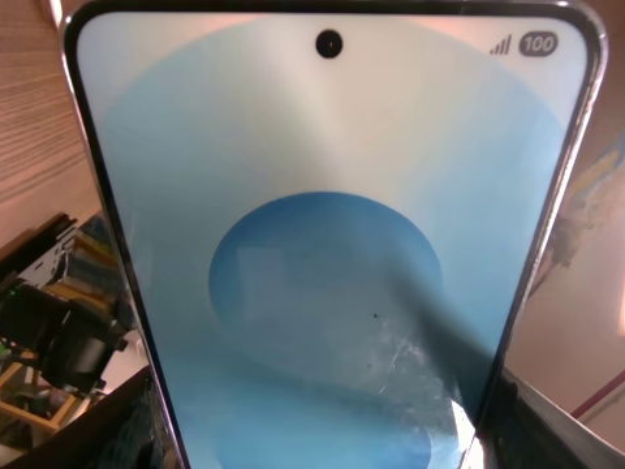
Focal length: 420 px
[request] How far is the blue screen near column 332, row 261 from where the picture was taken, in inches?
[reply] 2.9
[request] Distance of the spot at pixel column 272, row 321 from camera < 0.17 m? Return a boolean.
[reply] true
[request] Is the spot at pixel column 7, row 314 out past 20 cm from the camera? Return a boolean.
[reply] true
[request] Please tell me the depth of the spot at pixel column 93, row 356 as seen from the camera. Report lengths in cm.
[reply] 46.4
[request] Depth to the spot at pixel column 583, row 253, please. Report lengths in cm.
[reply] 201.4
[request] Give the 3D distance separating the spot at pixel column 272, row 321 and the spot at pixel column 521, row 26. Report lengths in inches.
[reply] 2.4
